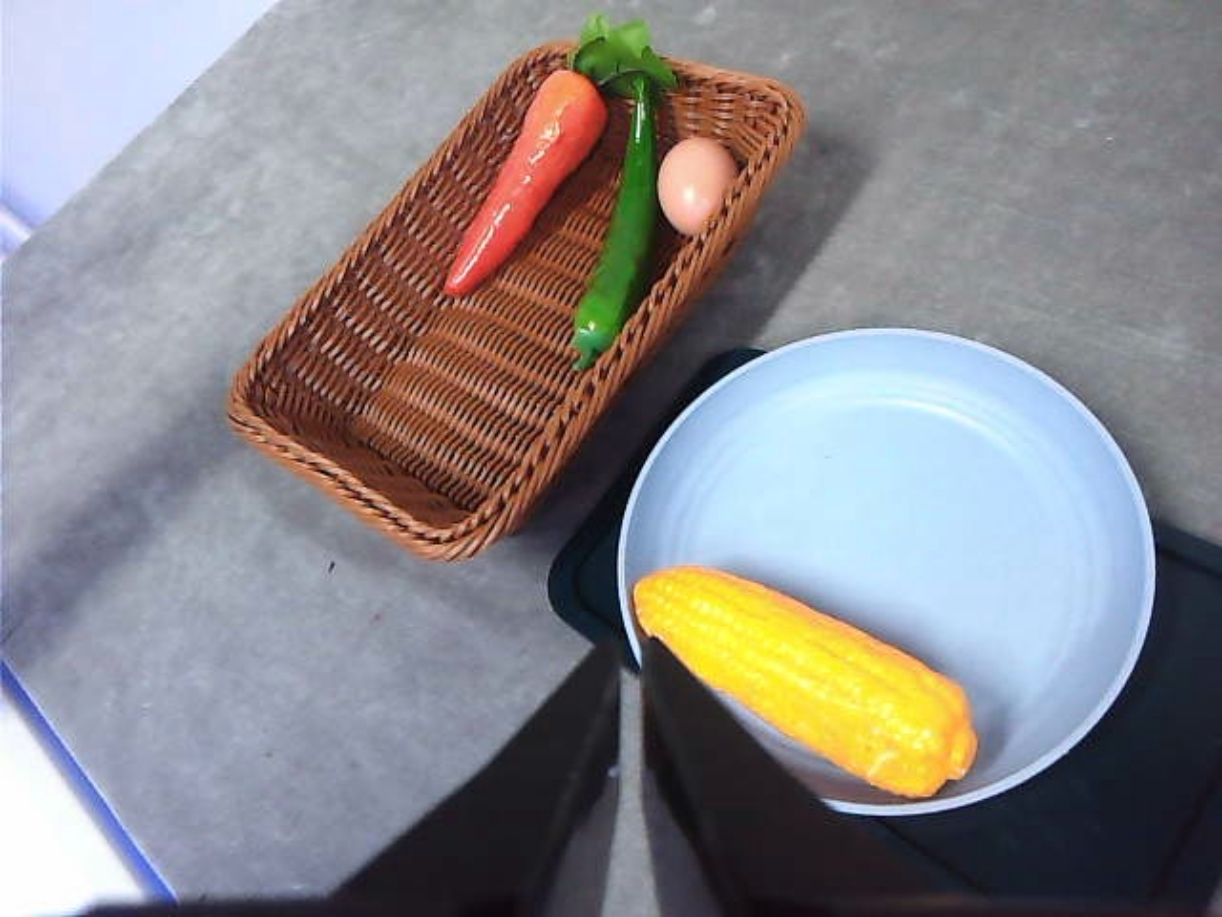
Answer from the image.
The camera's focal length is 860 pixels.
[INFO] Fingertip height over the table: 23.4 cm.
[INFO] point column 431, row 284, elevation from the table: 2.3 cm.
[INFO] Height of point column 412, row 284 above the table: 3.0 cm.
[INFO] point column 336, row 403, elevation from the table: 2.0 cm.
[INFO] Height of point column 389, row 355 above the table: 1.6 cm.
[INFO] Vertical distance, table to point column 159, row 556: 0.0 cm.
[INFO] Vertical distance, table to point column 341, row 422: 1.6 cm.
